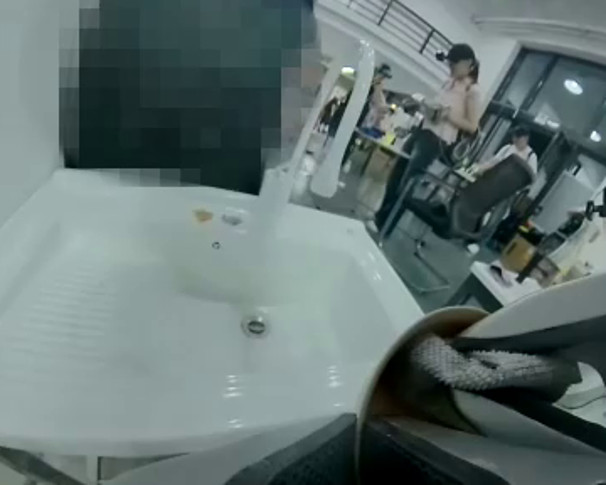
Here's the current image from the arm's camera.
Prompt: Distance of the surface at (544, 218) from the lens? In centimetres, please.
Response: 307.5 centimetres

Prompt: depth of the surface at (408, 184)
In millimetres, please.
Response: 1734 millimetres

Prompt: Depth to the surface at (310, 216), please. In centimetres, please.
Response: 62.6 centimetres

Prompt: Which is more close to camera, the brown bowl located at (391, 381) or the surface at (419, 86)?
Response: the brown bowl located at (391, 381)

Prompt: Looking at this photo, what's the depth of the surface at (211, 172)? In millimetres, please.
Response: 697 millimetres

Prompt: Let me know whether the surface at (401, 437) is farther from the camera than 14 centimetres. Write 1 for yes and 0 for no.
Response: 0

